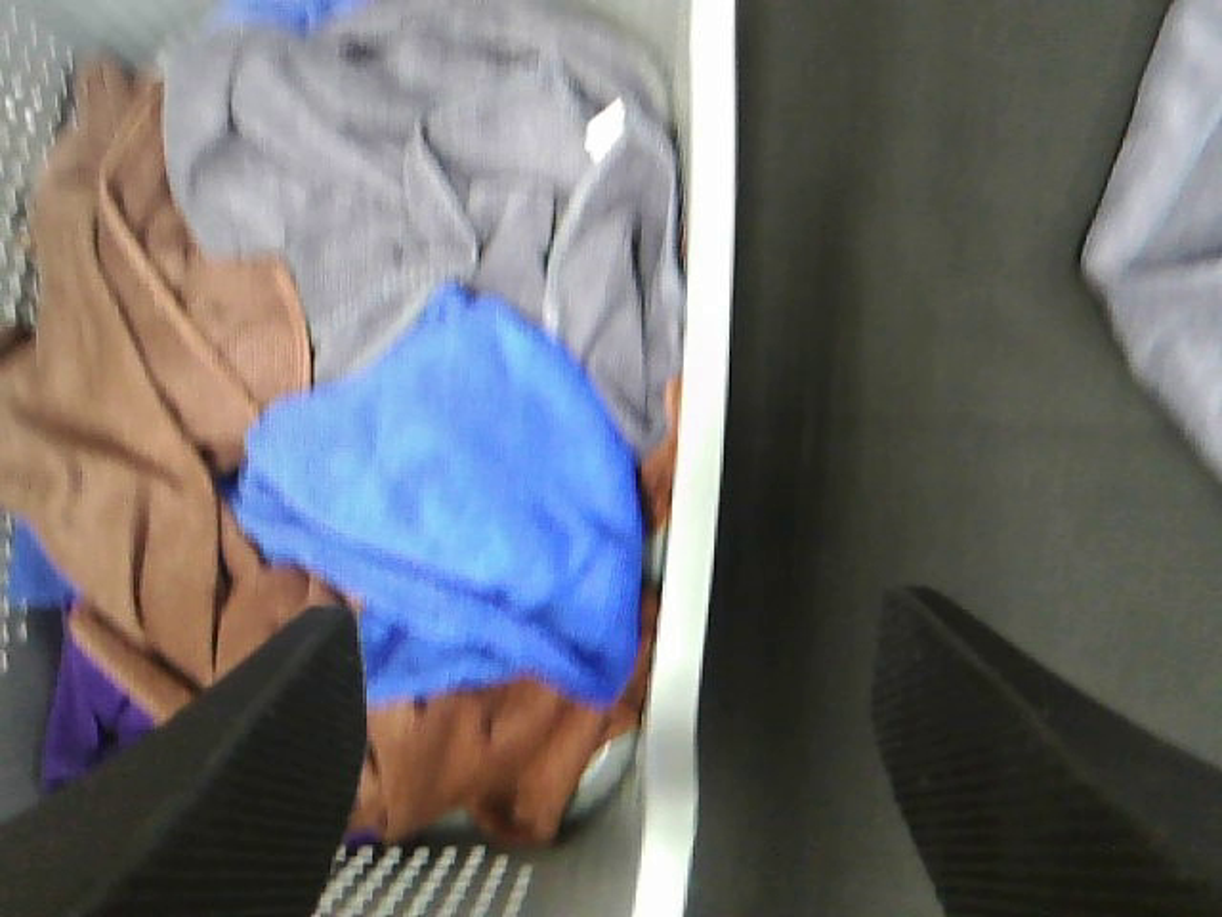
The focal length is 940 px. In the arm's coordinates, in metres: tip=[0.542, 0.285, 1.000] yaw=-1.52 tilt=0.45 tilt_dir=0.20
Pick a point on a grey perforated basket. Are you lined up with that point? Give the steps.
Grey perforated basket: at (642, 877)
Spot straight below the gripper: (637, 558)
Gap right in the image: about 0.004 m
Gap up in the image: about -0.055 m
Image right, in the arm's axes = (cos(yaw), sin(yaw)) = (cos(-1.52), sin(-1.52)) = (0.051, -0.999)
Image up, in the arm's axes = (-sin(yaw), cos(yaw)) = (0.999, 0.051)
Move = gap right * image right + gap up * image up = 0.004 * (0.051, -0.999) + (-0.055) * (0.999, 0.051) = (-0.055, -0.007) m
Goal = tip + move = (0.542, 0.285) + (-0.055, -0.007) = (0.487, 0.278) m
Length of the move = sqrt((-0.055)^2 + (-0.007)^2) = 0.055 m
Lined up (within 0.02 m)? 0.055 >= 0.02, so no
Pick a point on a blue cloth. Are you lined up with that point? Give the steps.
Blue cloth: at (451, 482)
Spot straight below the gripper: (637, 558)
Gap right in the image: about -0.067 m
Gap up in the image: about 0.026 m
Image right, in the arm's axes = (cos(yaw), sin(yaw)) = (cos(-1.52), sin(-1.52)) = (0.051, -0.999)
Image up, in the arm's axes = (-sin(yaw), cos(yaw)) = (0.999, 0.051)
Move = gap right * image right + gap up * image up = -0.067 * (0.051, -0.999) + 0.026 * (0.999, 0.051) = (0.023, 0.068) m
Goal = tip + move = (0.542, 0.285) + (0.023, 0.068) = (0.565, 0.353) m
Length of the move = sqrt(0.023^2 + 0.068^2) = 0.072 m
Lined up (within 0.02 m)? 0.072 >= 0.02, so no
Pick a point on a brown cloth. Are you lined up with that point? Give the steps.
Brown cloth: at (163, 344)
Spot straight below the gripper: (637, 558)
Gap right in the image: about -0.171 m
Gap up in the image: about 0.075 m
Image right, in the arm's axes = (cos(yaw), sin(yaw)) = (cos(-1.52), sin(-1.52)) = (0.051, -0.999)
Image up, in the arm's axes = (-sin(yaw), cos(yaw)) = (0.999, 0.051)
Move = gap right * image right + gap up * image up = -0.171 * (0.051, -0.999) + 0.075 * (0.999, 0.051) = (0.066, 0.175) m
Goal = tip + move = (0.542, 0.285) + (0.066, 0.175) = (0.608, 0.460) m
Length of the move = sqrt(0.066^2 + 0.175^2) = 0.187 m
Lined up (within 0.02 m)? 0.187 >= 0.02, so no
